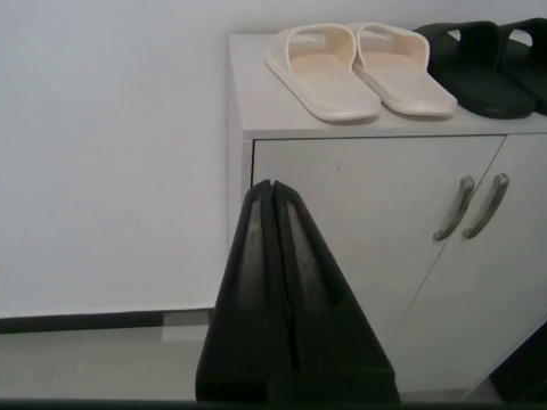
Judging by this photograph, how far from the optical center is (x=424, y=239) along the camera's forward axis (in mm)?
417

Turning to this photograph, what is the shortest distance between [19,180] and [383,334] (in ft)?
2.000

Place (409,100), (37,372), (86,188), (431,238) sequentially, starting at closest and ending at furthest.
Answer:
(409,100) < (431,238) < (86,188) < (37,372)

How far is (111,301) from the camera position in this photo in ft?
2.584

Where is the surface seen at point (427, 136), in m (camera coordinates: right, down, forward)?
(0.128, -0.058, 0.324)

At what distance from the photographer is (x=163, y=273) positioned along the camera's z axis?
757 millimetres

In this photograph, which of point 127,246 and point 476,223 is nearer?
point 476,223

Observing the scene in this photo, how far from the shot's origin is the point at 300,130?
0.297 meters

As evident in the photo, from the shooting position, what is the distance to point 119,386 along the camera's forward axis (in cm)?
76.4

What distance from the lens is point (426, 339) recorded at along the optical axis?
1.897 ft

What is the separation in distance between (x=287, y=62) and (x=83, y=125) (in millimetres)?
347

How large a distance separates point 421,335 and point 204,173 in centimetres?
41.5

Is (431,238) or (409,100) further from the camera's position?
(431,238)

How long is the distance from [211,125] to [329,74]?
25.8 cm

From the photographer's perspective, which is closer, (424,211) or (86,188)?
(424,211)

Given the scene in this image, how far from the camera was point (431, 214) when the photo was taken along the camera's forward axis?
0.391 m

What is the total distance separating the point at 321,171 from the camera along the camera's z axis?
1.074 feet

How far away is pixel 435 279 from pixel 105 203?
0.519m

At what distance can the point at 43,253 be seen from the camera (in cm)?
66.8

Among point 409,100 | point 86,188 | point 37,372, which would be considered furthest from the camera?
point 37,372

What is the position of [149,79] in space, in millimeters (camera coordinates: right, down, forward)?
(-172, -175, 505)

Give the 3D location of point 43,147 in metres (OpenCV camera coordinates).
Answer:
(-0.350, -0.088, 0.537)

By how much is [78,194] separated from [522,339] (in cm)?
75.2
